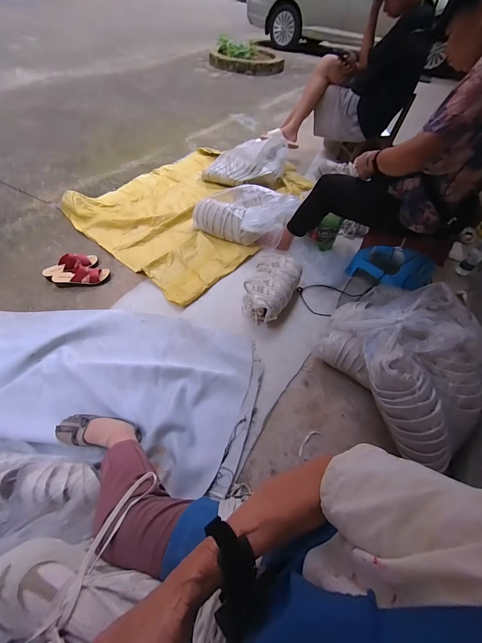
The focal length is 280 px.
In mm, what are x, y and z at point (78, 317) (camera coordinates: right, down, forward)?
(-649, -18, 1114)

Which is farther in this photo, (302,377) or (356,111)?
(356,111)

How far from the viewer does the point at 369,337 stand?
3.045 feet

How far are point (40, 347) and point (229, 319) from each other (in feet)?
2.314

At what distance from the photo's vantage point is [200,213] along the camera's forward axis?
1.476 meters

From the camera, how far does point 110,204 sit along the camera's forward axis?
5.349 ft

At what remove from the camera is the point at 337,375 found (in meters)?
1.066

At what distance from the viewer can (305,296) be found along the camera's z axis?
129.3 centimetres

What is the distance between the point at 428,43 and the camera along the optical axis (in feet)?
5.569

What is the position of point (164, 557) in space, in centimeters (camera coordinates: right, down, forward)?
(-11.3, 34.6, 41.0)

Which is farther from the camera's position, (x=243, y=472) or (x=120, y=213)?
(x=120, y=213)

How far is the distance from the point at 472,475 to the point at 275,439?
1.819 ft

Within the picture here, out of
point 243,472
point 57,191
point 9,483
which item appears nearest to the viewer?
point 9,483

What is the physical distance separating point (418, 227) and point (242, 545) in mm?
1159

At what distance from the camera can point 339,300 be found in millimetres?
1311

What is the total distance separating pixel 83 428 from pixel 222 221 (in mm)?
1095

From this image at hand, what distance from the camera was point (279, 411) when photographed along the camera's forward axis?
3.153 ft

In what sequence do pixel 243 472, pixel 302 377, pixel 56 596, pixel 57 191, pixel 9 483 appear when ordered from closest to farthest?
1. pixel 56 596
2. pixel 9 483
3. pixel 243 472
4. pixel 302 377
5. pixel 57 191

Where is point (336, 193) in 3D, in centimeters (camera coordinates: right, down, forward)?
(41.6, -56.1, 121.9)

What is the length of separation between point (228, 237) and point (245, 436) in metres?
1.007

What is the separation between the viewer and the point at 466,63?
33.07 inches

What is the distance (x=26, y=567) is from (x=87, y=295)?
102.4cm
